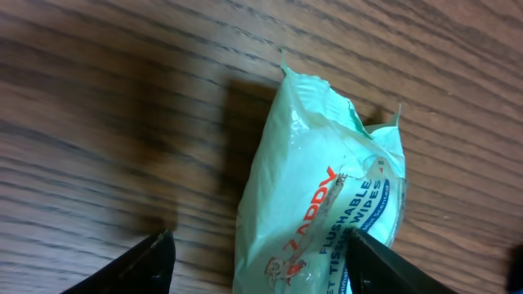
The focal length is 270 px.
In end-effector terms, how much left/right and up/down until the tool tip points at the pale green wipes pack seen at [319, 145]?
Right by 2 centimeters and up by 4 centimeters.
How far is the pale green wipes pack seen at [319, 145] from where the picture was taken?
~8 centimeters.
